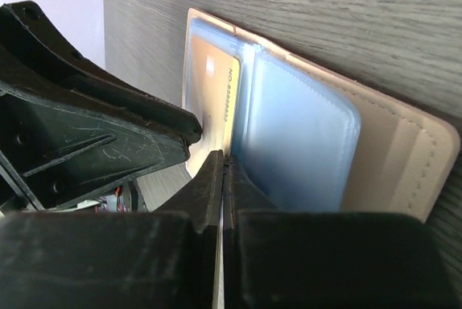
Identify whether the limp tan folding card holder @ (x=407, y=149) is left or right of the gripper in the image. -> right
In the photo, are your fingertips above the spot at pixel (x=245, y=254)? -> yes
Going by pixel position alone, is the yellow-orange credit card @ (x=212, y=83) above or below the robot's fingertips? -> above
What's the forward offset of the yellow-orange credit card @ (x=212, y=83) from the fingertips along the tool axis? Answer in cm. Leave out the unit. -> 3.4
